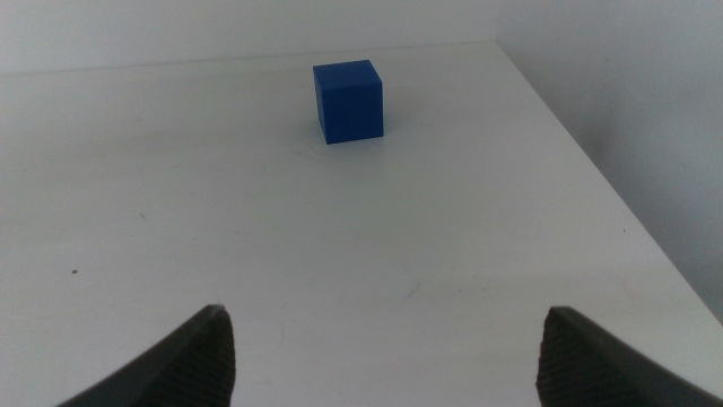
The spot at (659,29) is 36 mm above the table.
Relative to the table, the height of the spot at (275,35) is 24 mm.
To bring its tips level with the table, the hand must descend 129 mm.
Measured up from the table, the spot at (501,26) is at 16 mm.
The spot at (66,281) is 0 mm above the table.
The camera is 226 mm above the table.
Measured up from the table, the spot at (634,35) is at 16 mm.
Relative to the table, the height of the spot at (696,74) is 18 mm.
